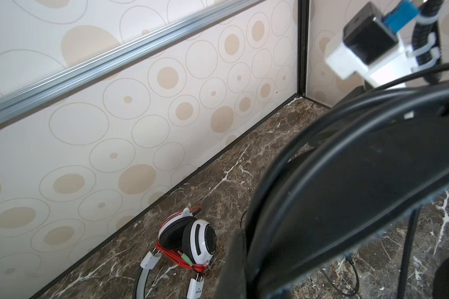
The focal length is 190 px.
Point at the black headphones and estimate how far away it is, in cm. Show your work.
Position in the image: (187, 235)
Endpoints: (165, 220), (213, 254)
Apparent span = √((213 − 165)² + (254 − 220)²) = 59 px
Physical span ≈ 14.4 cm
Distance from the camera = focal length × physical span / apparent span = 190 × 14.4 / 59 = 46.4 cm
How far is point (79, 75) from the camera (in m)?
0.373
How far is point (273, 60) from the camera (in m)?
0.737
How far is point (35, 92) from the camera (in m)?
0.340
